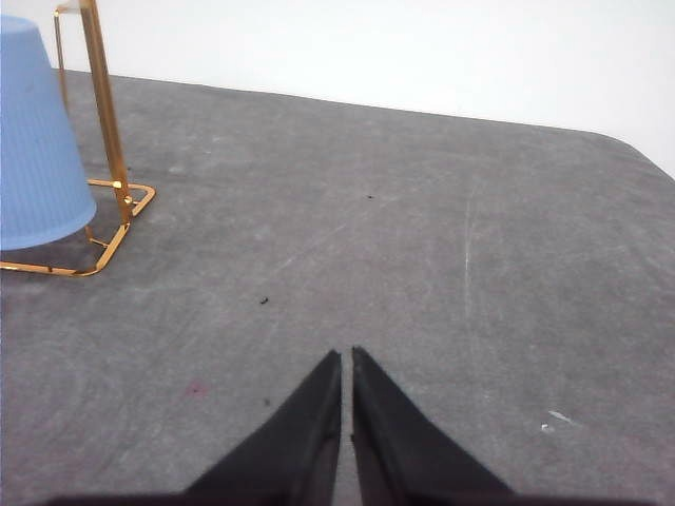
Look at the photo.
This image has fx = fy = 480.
If I'm looking through this camera, how far away is point (394, 38), in inches? No need to be exact. Number only.
25
What distance separates point (201, 36) from the camera, in inches? No need to be exact. Number only.
25
How far does the camera sit from point (177, 245), in inches? No need to be exact. Number only.
14
